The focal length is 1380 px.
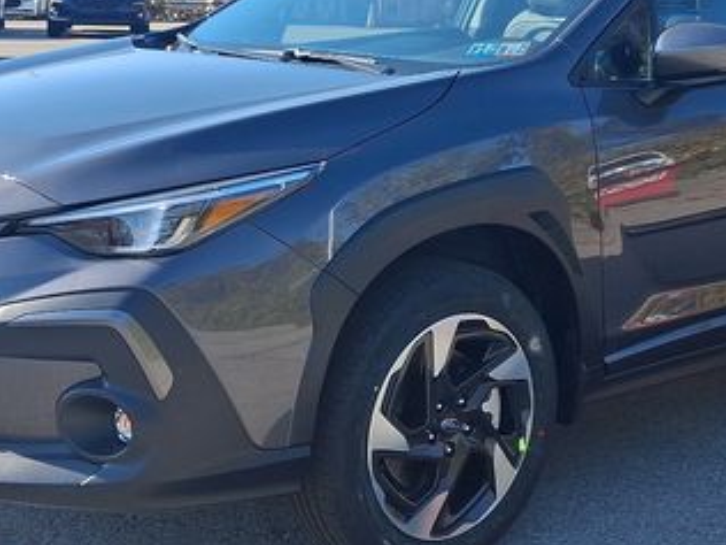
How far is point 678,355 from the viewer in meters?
3.99

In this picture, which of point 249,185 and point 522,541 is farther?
point 522,541

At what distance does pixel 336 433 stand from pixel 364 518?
0.80 feet

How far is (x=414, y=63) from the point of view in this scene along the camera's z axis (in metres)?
3.77

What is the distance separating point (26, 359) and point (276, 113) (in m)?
0.79

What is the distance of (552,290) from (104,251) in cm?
130

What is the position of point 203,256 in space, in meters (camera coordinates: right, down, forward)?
(-0.34, -0.04, 2.98)

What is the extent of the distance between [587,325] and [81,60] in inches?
68.8

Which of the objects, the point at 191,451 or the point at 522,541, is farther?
the point at 522,541

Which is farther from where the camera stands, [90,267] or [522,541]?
[522,541]

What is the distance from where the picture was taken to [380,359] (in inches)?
128

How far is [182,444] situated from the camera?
3022 millimetres

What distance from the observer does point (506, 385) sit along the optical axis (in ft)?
11.7

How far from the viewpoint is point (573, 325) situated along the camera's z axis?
12.2 feet

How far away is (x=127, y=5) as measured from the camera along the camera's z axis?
2446 centimetres

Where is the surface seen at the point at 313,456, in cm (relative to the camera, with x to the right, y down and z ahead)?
(-11, 42, 322)

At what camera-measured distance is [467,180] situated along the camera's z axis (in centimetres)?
336

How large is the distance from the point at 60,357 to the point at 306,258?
56cm

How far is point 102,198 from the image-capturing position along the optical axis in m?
3.00

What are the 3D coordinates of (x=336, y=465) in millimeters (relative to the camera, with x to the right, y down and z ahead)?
(-60, 445, 3227)

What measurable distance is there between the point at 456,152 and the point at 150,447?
39.9 inches
